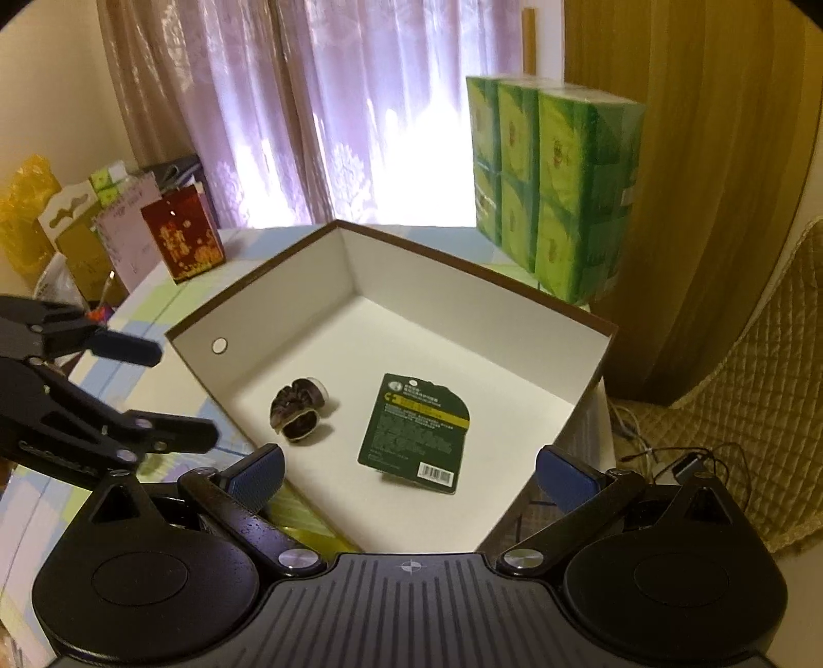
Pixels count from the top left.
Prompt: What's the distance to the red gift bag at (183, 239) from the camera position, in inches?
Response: About 21.4 in.

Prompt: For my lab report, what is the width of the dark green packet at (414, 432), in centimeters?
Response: About 8.9 cm.

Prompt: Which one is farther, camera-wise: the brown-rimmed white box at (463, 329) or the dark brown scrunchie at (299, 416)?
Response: The brown-rimmed white box.

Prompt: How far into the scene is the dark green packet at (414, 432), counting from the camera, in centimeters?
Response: About 33.6 cm.

